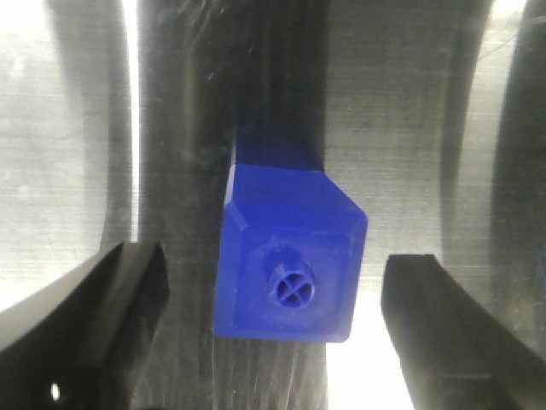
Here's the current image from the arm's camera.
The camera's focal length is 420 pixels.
quick check: the spot at pixel (403, 397) or the spot at pixel (328, 333) closer to cam?

spot at pixel (328, 333)

camera to the spot at pixel (289, 41) distance pls
(Unit: centimetres) Leave out the unit.

17.4

Estimate the real-world distance between the spot at pixel (507, 325) and the spot at pixel (491, 278). (Unit: centimetres) Leave out the unit.

2.7

whats closer to the camera the spot at pixel (135, 281) or the spot at pixel (491, 278)

spot at pixel (135, 281)

Does the spot at pixel (101, 29) or the spot at pixel (507, 325) sit farther from the camera?

spot at pixel (507, 325)

Measure how far the spot at pixel (403, 397) and the spot at pixel (328, 333) are from each other. (Unit: centimetres) Leave out the unit.

11.8

Please compute the straight-line distance between the spot at pixel (289, 41) and the spot at pixel (101, 29). (Unit: centimetres) Leave out the unit.

7.5

